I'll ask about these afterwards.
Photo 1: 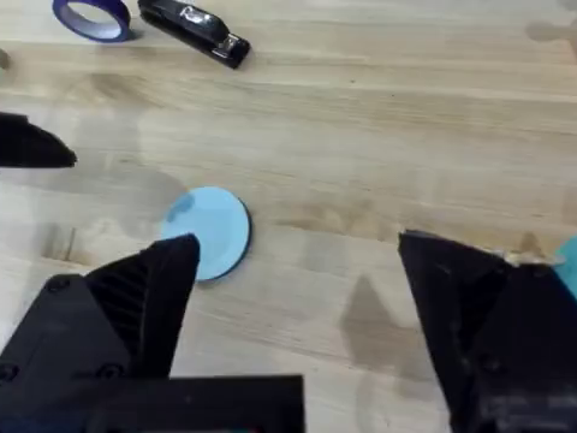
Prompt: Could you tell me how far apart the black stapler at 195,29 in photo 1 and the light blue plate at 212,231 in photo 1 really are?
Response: 25 centimeters

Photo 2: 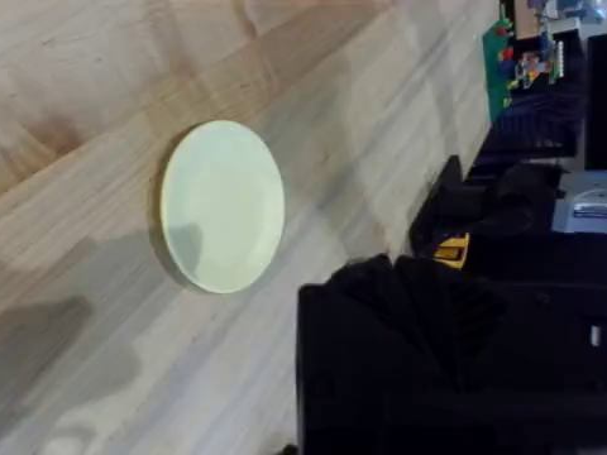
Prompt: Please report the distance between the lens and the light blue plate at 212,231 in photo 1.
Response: 53 centimeters

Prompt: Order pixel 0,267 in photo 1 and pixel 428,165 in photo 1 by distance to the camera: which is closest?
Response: pixel 428,165 in photo 1

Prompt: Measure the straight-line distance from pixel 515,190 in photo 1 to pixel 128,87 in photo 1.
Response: 52 centimeters

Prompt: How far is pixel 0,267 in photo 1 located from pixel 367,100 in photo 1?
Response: 53 centimeters

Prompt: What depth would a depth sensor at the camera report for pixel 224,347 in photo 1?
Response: 50 centimeters

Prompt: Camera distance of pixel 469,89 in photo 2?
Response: 77 centimeters

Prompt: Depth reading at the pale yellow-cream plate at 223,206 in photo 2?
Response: 31 centimeters

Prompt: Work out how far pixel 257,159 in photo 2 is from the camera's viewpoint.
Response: 33 centimeters

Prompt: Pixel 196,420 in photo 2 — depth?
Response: 30 centimeters

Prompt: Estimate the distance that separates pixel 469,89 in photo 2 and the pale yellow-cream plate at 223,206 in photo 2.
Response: 60 centimeters

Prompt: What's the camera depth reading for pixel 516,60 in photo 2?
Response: 90 centimeters

